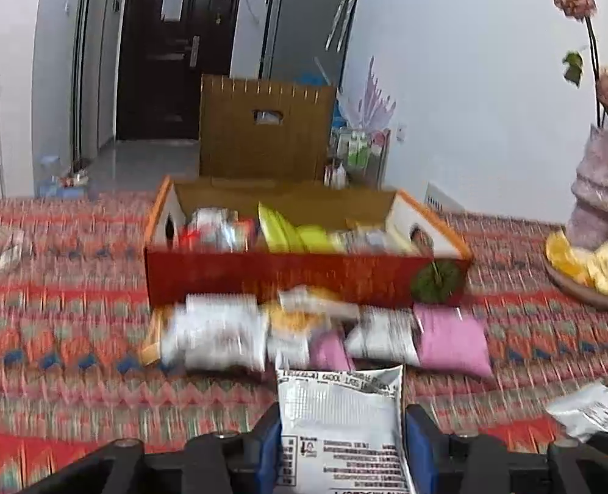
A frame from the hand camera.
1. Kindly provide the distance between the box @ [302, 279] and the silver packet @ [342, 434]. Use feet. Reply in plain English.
Around 1 ft.
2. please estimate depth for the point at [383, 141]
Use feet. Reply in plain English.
Roughly 7 ft.
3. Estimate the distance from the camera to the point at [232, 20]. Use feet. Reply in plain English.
I'd estimate 14 ft.
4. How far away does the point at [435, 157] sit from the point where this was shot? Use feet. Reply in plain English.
About 6 ft.
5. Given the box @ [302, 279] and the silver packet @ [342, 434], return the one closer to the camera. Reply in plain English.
The silver packet is nearer.
